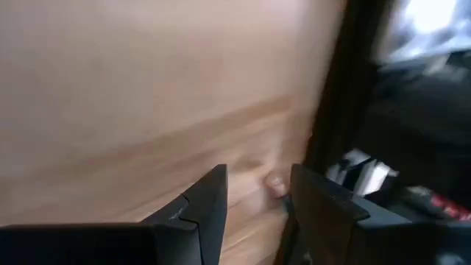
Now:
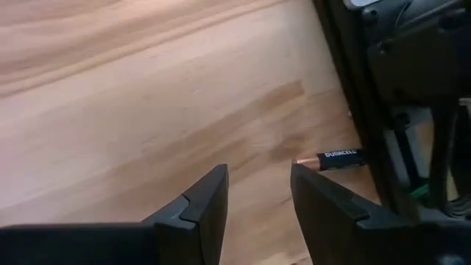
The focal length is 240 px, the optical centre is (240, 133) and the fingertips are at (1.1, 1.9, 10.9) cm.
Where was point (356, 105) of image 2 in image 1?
[322, 132]
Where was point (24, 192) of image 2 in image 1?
out of view
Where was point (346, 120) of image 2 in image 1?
[304, 140]
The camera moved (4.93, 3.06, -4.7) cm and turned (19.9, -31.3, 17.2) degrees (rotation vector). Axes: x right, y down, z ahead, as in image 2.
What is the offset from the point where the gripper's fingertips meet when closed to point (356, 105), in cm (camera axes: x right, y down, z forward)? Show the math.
Match in image 1: (322, 132)
Lens distortion: small
Corrected for the turn = (322, 132) rotated by (-19.9, 31.3, -17.2) degrees = (547, 174)
Shift in x = 547 - 356 = 191 px
Pixels from centre = 547 - 240 = 307 px
Depth = (focal length × move right - pixels from centre × move ahead) / shift = (240 × 4.93 - 307 × (-4.7)) / 191 = (1183.2 - (-1442.9)) / 191 = 2626.1 / 191 = 13.7 cm
Right of the camera = (x - centre x) × depth / focal length = (356 - 240) × 13.7 / 240 = 6.6 cm
Down from the camera = (y - centre y) × depth / focal length = (105 - 133) × 13.7 / 240 = -1.6 cm
Offset = (right, down, depth) - fingertips = (6.6, -1.6, 13.7) - (1.1, 1.9, 10.9) = (5.5, -3.5, 2.8) cm
Between the fingers? no
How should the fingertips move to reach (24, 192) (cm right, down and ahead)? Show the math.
Match in image 1: out of view, so can't triangulate
Depth by eye ≈ 12.0 cm
Right of the camera ≈ -11.0 cm
Down from the camera ≈ 3.0 cm
Offset = (right, down, depth) - fingertips = (-11.0, 3.0, 12.0) - (1.1, 1.9, 10.9) = (-12.1, 1.1, 1.1) cm
Between the fingers? no
